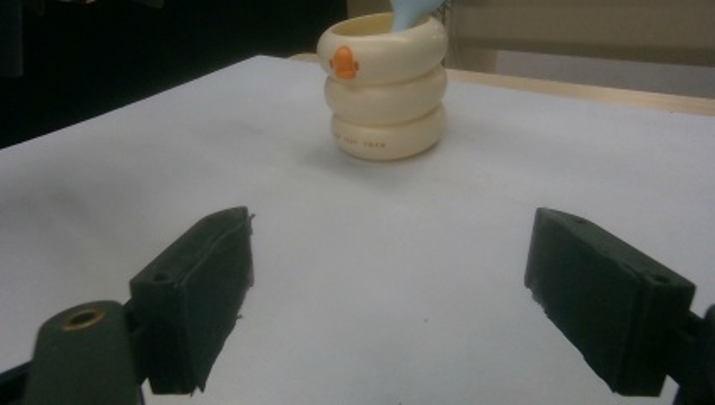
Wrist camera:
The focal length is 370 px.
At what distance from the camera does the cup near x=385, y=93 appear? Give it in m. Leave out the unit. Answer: 0.274
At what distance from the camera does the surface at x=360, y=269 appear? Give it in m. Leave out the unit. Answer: 0.218
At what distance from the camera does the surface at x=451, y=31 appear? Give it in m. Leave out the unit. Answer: 1.657
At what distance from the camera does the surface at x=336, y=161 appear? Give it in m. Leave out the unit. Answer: 0.321
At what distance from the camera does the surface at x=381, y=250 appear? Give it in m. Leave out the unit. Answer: 0.229
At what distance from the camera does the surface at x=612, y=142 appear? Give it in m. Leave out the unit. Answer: 0.294
